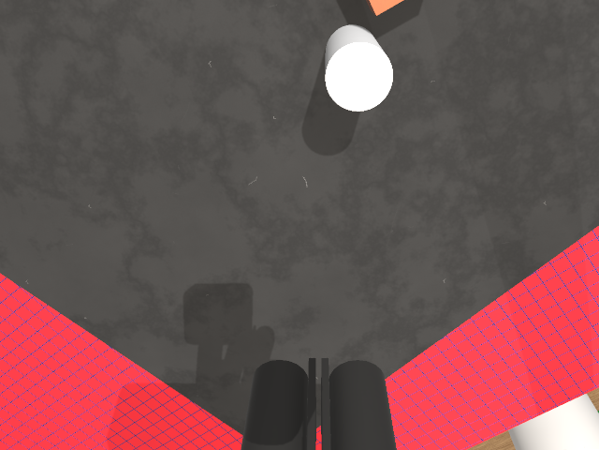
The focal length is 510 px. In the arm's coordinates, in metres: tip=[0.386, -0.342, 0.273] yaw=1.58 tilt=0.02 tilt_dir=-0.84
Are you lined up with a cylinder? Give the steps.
Cylinder: at (357, 69)
Where the gripper would land: (323, 102)
Gap right in the image ≈ 0.016 m
Gap up in the image ≈ 0.036 m
Image right, in the arm's axes = (cos(yaw), sin(yaw)) = (cos(1.58), sin(1.58)) = (-0.009, 1.000)
Image up, in the arm's axes = (-sin(yaw), cos(yaw)) = (-1.000, -0.009)
Move = gap right · image right + gap up · image up = 0.016 · (-0.009, 1.000) + 0.036 · (-1.000, -0.009) = (-0.036, 0.016) m
Target = tip + move = (0.386, -0.342) + (-0.036, 0.016) = (0.350, -0.326) m
Length of the move = √((-0.036)² + 0.016²) = 0.039 m
Lined up (within 0.02 m)? 0.039 ≥ 0.02, so no
